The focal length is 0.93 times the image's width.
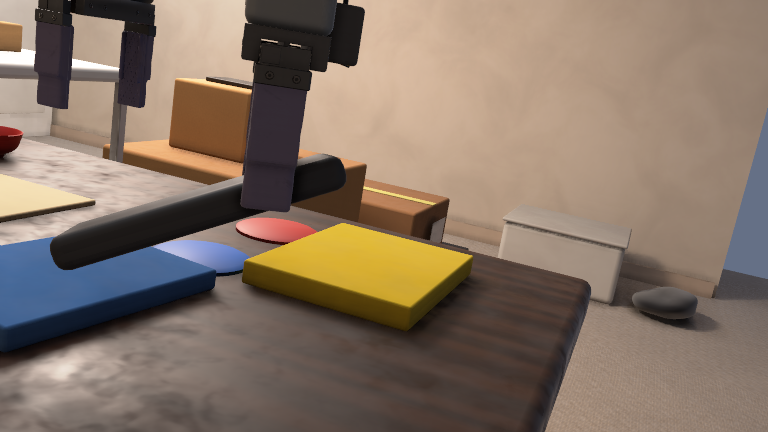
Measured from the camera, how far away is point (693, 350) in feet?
10.130

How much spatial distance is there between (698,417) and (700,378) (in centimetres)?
39.2

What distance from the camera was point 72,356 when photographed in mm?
513

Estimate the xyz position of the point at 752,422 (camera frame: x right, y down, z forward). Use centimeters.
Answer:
(126.8, 71.0, 246.1)

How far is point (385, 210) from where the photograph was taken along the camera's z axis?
107.01 inches

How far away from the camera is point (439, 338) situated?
26.04 inches

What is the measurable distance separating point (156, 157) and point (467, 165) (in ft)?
8.466

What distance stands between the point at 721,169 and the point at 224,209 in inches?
156.04

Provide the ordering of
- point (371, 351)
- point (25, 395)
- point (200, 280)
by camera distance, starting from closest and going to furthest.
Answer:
point (25, 395) < point (371, 351) < point (200, 280)

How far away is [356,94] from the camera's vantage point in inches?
180.13

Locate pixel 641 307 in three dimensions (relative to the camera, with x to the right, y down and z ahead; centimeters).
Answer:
(123.2, 43.8, 342.2)

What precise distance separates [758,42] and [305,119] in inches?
105.49

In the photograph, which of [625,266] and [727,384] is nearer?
[727,384]

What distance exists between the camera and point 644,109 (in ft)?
13.045

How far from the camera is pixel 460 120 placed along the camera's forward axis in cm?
435.8

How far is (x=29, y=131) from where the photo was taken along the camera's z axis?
208.85 inches

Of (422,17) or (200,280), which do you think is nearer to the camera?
(200,280)

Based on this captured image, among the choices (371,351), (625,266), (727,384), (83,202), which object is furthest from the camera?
(625,266)

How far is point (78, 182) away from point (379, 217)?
1.767m

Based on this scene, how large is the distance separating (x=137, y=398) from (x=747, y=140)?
3.984m

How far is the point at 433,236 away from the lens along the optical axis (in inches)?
113.03

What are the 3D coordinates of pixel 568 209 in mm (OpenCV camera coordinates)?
(1084, -38, 4206)

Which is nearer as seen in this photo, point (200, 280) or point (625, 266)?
point (200, 280)
